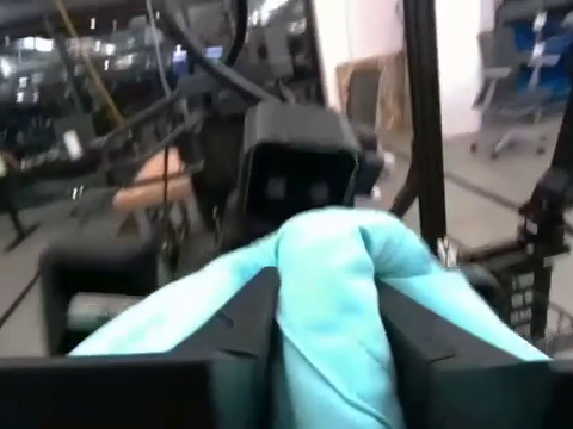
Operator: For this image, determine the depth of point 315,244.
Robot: 8.5 cm
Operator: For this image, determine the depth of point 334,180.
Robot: 16.9 cm
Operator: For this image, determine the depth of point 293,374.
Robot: 7.1 cm
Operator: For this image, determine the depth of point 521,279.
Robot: 71.3 cm
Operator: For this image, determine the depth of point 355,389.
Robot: 6.8 cm
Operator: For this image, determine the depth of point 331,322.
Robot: 7.3 cm
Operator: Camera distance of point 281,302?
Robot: 8.2 cm
